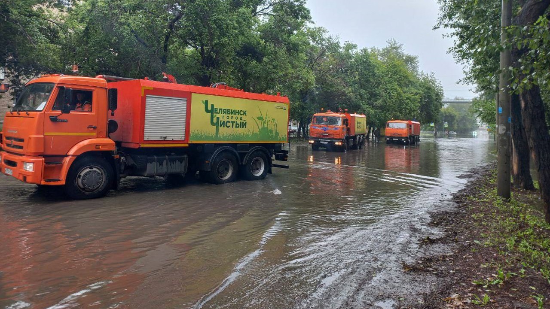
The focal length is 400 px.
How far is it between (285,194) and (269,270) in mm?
5795

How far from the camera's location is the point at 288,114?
14500mm

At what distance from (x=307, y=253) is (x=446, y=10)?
16.1m

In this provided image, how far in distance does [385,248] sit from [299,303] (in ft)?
8.26

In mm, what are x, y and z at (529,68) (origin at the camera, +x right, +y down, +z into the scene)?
(3579, -1211, 5664)

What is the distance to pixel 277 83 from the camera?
28.2m

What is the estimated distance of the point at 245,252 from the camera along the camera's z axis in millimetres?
5910

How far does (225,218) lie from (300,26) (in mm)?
20078

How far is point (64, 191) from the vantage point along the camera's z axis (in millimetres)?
8969

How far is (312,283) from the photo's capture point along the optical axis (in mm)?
4742

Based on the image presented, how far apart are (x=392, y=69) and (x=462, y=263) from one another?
5390 centimetres

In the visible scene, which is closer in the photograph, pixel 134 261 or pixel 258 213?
pixel 134 261

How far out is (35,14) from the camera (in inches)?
685

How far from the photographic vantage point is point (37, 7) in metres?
18.8

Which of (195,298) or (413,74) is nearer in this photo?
(195,298)

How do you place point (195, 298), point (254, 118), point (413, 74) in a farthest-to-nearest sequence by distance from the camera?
point (413, 74) → point (254, 118) → point (195, 298)

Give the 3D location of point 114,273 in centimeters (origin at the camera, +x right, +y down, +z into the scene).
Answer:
(-193, 144, 486)

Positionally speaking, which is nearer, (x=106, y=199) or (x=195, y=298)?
(x=195, y=298)

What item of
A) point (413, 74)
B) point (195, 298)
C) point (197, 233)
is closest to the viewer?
point (195, 298)

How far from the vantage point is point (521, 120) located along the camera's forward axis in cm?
1135

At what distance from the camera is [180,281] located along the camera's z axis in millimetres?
4703

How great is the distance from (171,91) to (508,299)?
28.7 feet

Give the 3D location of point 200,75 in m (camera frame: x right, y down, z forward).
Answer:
(-3.86, -4.09, 20.88)
